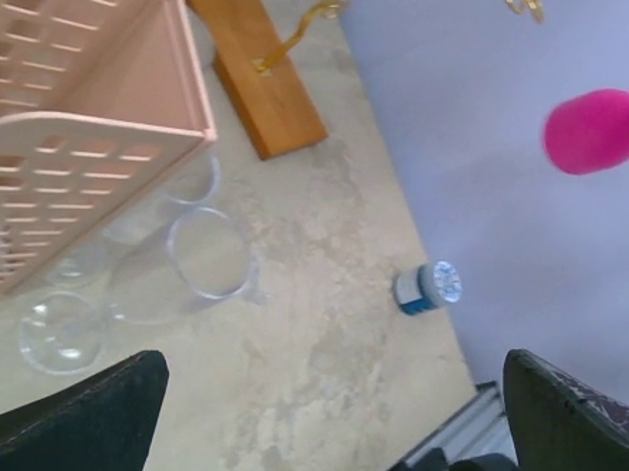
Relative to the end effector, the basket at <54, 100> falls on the left.
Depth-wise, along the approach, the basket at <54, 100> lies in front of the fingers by 0.210 m.
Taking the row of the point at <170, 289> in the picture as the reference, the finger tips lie below it.
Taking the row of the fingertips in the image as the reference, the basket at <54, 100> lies above it.
